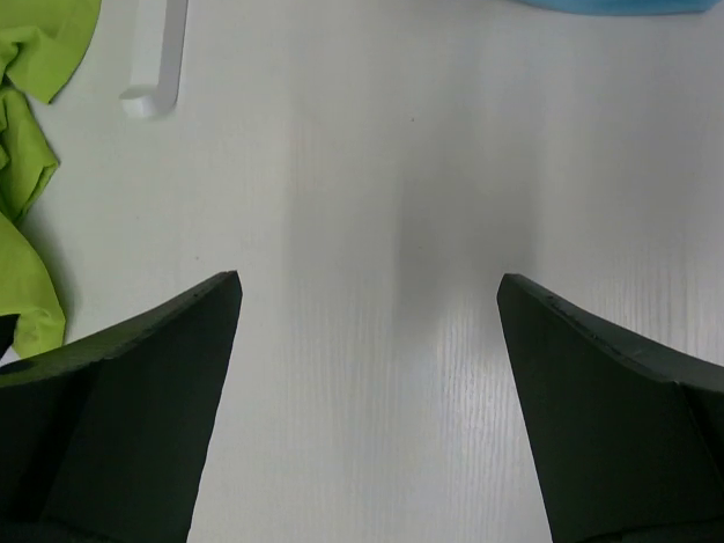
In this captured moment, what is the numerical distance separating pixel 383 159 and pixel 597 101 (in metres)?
0.127

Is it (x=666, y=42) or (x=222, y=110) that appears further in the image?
(x=222, y=110)

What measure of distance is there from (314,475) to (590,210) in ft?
0.790

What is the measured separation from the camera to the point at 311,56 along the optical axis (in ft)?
1.012

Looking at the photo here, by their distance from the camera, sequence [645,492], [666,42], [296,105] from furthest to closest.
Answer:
[296,105] → [666,42] → [645,492]

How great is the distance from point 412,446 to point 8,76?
1.451 ft

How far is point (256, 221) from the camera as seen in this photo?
0.322 meters

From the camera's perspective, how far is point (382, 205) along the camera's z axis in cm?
29.2

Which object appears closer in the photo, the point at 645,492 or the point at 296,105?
the point at 645,492

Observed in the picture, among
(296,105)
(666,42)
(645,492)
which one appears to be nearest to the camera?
(645,492)

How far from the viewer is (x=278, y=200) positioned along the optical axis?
31.6 centimetres

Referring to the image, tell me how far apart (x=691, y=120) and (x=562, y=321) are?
206mm

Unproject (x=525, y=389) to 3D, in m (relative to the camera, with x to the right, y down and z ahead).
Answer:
(0.046, 0.032, 0.126)

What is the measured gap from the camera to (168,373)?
0.099m

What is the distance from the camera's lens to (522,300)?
0.422ft

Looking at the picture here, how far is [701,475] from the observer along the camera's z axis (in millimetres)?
61

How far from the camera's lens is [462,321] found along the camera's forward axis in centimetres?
27.4

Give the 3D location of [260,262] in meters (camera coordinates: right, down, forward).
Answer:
(-0.070, -0.009, 0.321)

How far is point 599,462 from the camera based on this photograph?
0.087m

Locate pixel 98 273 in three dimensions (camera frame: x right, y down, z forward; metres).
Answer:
(-0.214, 0.001, 0.372)

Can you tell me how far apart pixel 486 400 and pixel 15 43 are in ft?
1.502

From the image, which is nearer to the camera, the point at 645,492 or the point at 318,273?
the point at 645,492

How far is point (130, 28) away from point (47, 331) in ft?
0.832
